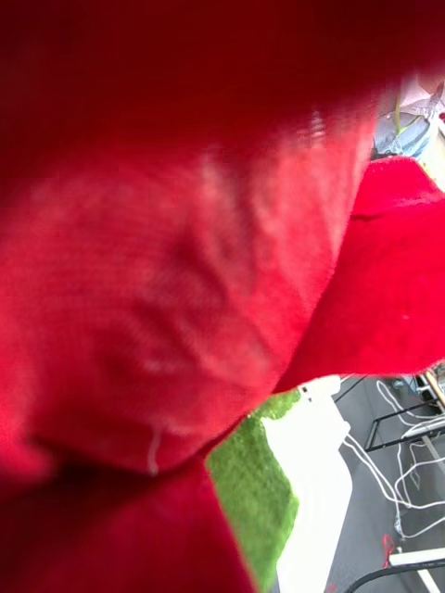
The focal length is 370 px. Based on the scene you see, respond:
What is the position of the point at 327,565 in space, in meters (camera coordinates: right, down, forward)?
(0.195, 0.492, 0.656)

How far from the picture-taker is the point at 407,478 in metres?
2.930

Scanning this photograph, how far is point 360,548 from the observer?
208.3cm

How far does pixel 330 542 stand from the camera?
694 millimetres

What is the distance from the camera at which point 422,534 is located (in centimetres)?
245.3

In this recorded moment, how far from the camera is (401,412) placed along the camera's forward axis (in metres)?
3.397

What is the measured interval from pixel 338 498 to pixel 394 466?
8.586ft

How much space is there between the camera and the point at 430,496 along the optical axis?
282.3 centimetres

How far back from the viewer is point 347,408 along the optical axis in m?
2.909

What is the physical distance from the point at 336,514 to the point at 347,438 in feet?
6.862

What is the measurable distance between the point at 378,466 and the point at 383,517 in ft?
1.221

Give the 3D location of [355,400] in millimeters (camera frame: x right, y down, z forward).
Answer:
(1157, 895, 3106)

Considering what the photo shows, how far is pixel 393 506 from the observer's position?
2632mm

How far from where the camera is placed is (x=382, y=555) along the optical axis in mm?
2206

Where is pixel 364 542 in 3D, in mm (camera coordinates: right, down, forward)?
(858, 1467, 2139)
